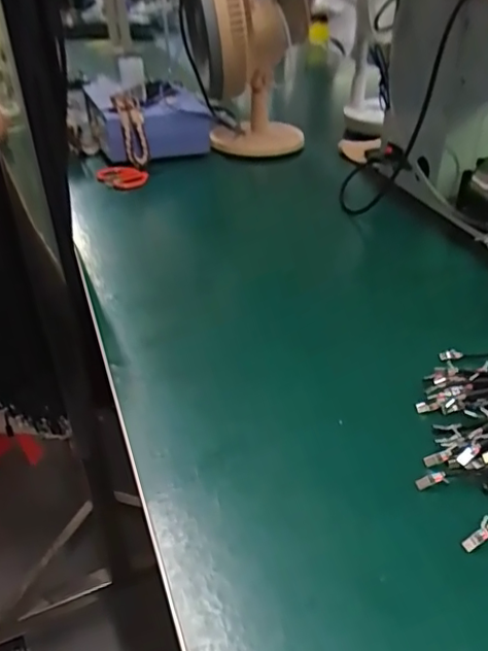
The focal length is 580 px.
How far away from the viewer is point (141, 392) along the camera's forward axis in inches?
22.11

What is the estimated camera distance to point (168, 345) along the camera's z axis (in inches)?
26.02

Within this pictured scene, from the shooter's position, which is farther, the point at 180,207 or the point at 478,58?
the point at 180,207

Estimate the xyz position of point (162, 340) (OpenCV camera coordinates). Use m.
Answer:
(-0.093, 0.020, 0.670)

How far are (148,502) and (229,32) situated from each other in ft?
3.06

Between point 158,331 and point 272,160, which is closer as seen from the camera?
point 158,331

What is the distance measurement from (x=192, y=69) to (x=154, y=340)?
837mm

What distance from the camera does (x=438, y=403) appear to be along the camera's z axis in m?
0.53

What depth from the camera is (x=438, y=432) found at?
0.51 metres

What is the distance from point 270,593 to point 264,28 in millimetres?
989

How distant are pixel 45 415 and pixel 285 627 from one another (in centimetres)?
61.9

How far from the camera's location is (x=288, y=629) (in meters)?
0.35

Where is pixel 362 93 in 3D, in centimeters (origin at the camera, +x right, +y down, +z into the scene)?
(26.6, -50.6, 137.0)

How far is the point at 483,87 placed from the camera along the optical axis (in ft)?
2.67

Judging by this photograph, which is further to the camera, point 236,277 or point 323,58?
point 323,58

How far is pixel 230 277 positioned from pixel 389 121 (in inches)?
15.55

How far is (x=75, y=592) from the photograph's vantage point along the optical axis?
101.8 cm

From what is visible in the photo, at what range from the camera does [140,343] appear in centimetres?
65.8

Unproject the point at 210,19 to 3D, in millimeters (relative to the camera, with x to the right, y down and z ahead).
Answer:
(-55, -510, 1072)

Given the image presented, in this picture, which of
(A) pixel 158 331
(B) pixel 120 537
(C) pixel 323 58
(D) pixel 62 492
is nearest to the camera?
(A) pixel 158 331

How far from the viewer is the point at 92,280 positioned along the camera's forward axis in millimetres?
764

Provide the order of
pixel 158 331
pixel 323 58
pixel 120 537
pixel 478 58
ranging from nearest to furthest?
pixel 158 331 → pixel 478 58 → pixel 120 537 → pixel 323 58

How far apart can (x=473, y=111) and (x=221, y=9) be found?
47.0cm
